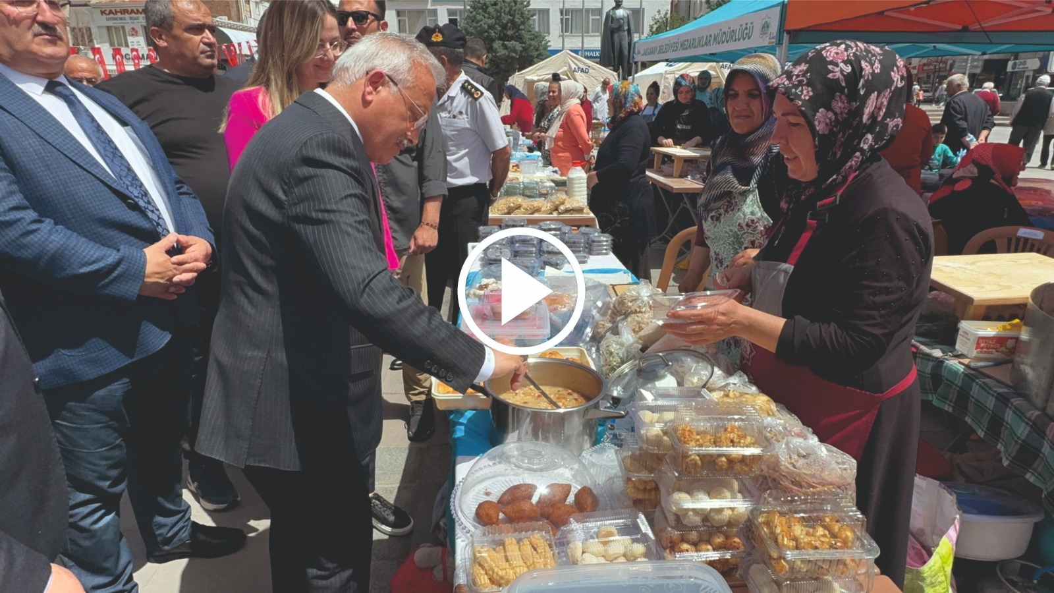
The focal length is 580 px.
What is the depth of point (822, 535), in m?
1.12
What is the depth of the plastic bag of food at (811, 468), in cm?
121.6
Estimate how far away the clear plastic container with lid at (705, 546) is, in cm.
119.9
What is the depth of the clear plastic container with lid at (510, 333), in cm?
247.3
